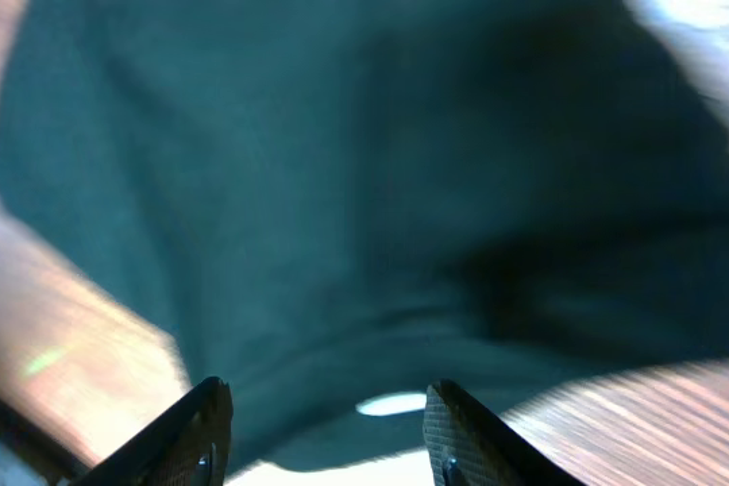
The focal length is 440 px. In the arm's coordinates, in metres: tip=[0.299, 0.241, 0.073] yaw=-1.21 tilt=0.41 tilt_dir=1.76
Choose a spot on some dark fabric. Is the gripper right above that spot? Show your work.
Dark fabric: pixel (401, 193)
Going straight down, the gripper lands at: (413, 263)
Error right in the image ≈ -0.006 m
Error up in the image ≈ 0.026 m
Image right, in the arm's axes = (cos(yaw), sin(yaw)) = (cos(-1.21), sin(-1.21)) = (0.353, -0.936)
Image up, in the arm's axes = (-sin(yaw), cos(yaw)) = (0.936, 0.353)
Move = error right × image right + error up × image up = -0.006 × (0.353, -0.936) + 0.026 × (0.936, 0.353) = (0.022, 0.015) m
Target = tip + move = (0.299, 0.241) + (0.022, 0.015) = (0.321, 0.256) m
Length of the move = √(0.022² + 0.015²) = 0.027 m
Lined up (within 0.02 m)? 0.027 ≥ 0.02, so no
